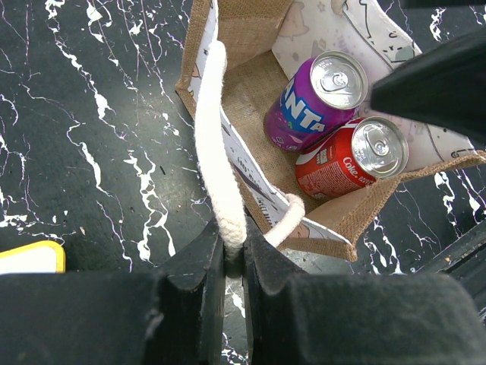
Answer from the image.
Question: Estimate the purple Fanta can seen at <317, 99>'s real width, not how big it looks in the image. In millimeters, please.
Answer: 61 millimeters.

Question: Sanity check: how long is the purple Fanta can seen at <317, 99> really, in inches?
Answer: 4.5 inches.

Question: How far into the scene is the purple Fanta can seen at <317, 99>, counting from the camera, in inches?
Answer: 9.6 inches.

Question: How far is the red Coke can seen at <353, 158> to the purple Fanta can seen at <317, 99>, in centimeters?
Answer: 5.6 centimeters.

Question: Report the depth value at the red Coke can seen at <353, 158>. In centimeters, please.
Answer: 24.1 centimeters.

